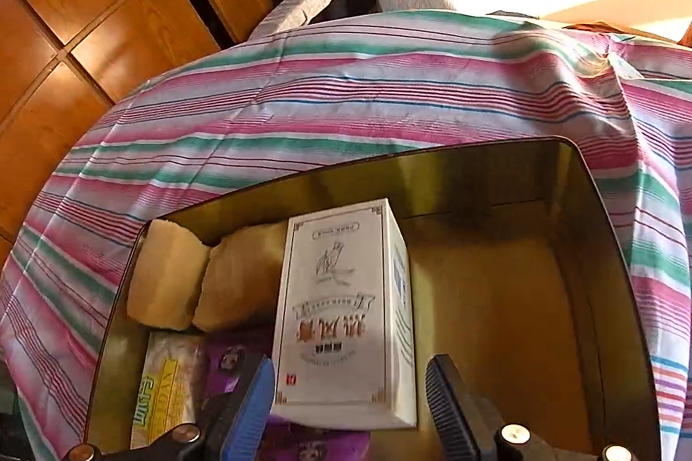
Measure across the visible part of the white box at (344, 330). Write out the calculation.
Real size ~ 10.0 cm
Endpoints: (344, 206), (344, 430)
Apparent size = 430 - 206 = 224 px
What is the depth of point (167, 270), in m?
0.20
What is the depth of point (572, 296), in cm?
16.3
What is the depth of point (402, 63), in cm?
29.2
